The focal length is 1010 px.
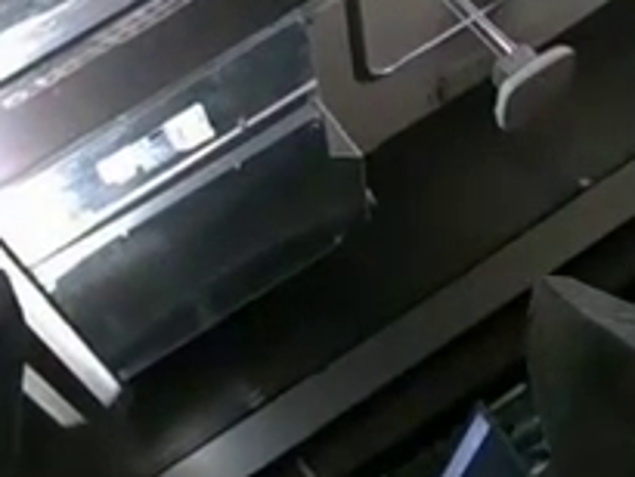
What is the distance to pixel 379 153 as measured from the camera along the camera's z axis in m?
3.678

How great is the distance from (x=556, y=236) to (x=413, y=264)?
19.38 inches

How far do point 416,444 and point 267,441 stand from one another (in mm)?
518

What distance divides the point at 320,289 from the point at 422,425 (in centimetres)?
56.9

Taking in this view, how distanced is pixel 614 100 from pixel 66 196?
2.086 m

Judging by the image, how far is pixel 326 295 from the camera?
3567 millimetres

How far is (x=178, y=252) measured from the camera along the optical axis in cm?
298.6

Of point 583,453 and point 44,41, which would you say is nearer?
point 583,453

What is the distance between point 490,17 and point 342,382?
4.505 feet

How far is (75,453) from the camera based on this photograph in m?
3.483

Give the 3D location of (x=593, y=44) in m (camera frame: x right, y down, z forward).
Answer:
(0.989, -0.708, 3.732)

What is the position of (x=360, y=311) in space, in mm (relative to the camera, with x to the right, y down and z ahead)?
(139, 244, 3551)

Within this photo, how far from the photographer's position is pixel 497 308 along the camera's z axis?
354.5 cm

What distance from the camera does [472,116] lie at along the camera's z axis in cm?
369.2

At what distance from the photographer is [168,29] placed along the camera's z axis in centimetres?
228.5

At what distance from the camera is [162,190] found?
8.910ft

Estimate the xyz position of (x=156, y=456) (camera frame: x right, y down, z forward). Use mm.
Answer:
(-557, 740, 3468)

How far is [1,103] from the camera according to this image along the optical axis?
7.084 feet

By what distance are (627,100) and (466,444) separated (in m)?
2.505
